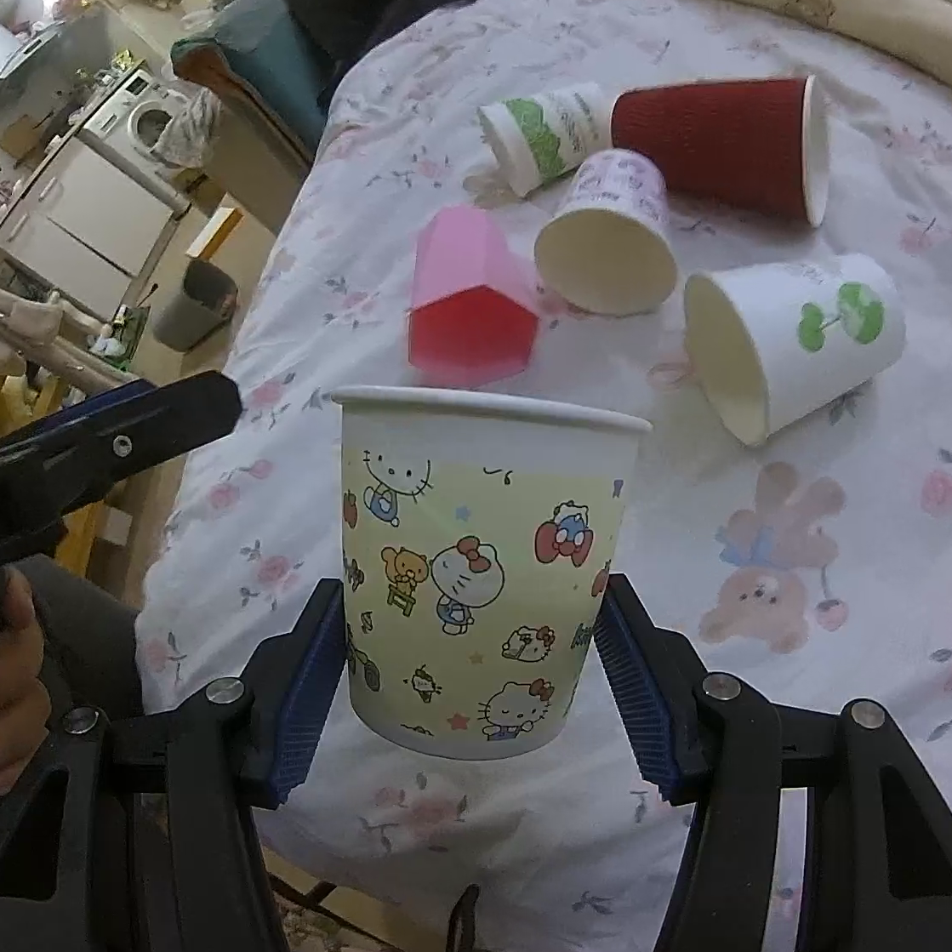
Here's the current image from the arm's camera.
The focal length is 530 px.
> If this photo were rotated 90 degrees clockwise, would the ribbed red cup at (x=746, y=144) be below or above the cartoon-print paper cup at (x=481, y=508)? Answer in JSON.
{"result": "below"}
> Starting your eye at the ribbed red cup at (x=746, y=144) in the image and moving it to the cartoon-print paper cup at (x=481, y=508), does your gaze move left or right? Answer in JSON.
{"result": "left"}
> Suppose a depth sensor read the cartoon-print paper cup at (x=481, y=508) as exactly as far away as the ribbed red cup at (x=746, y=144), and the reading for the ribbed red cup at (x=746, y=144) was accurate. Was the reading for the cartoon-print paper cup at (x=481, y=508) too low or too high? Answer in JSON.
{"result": "too high"}
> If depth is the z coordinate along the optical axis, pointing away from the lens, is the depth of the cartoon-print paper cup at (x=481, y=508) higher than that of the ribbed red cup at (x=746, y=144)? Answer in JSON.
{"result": "no"}
